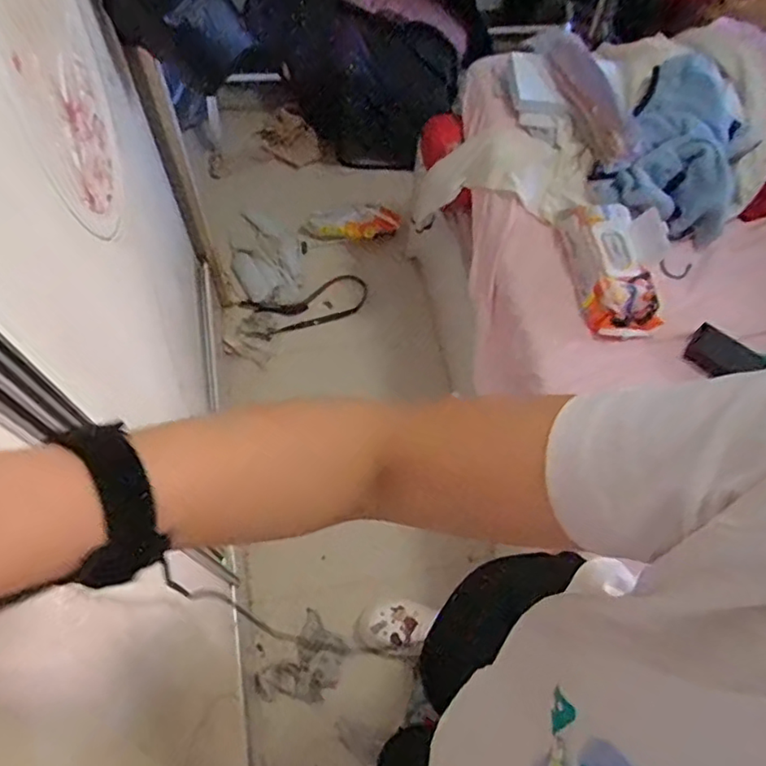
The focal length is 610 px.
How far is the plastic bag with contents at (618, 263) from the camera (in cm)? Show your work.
Endpoints: (611, 204), (611, 338)
Real span ≈ 22.5 cm
Apparent span = 338 − 204 = 134 px
Distance = focal length × real span ÷ apparent span = 610 × 22.5 ÷ 134 = 102.4 cm
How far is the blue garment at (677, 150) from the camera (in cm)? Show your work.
Endpoints: (718, 68), (633, 213)
Real span ≈ 31.6 cm
Apparent span = √((718 − 633)² + (213 − 68)²) = 168 px
Distance = focal length × real span ÷ apparent span = 610 × 31.6 ÷ 168 = 114.7 cm
